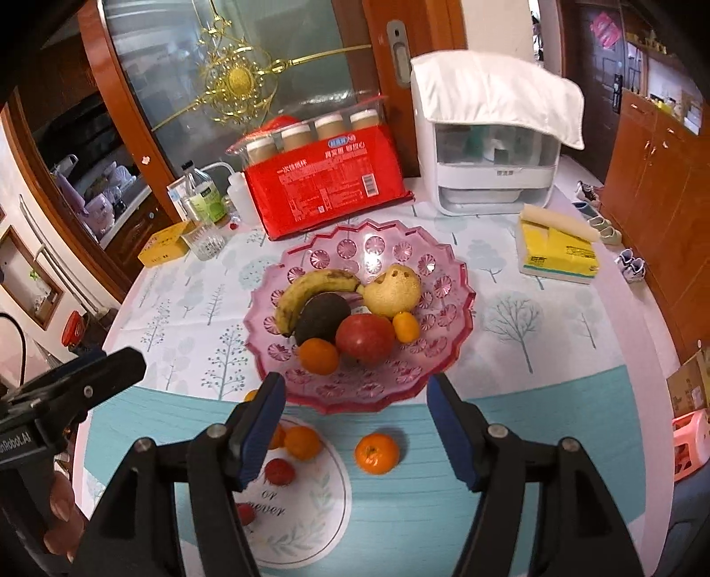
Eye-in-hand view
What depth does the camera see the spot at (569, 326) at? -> Close to 29.4cm.
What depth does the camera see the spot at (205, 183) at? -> Close to 53.7cm.
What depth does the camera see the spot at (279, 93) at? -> Close to 45.0cm.
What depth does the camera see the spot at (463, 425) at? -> Close to 7.3cm.
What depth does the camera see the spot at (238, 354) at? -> Close to 37.7cm.
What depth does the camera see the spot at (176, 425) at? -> Close to 32.0cm.
